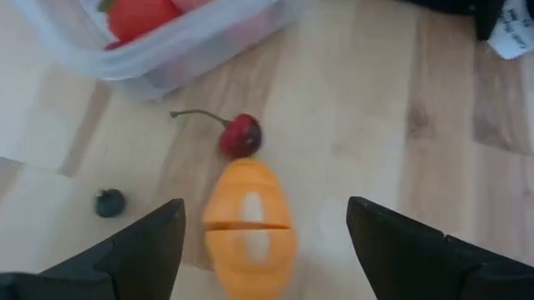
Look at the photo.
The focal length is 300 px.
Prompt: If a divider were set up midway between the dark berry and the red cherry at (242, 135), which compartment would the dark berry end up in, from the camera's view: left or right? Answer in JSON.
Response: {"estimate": "left"}

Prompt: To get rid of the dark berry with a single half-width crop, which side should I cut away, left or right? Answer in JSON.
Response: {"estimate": "left"}

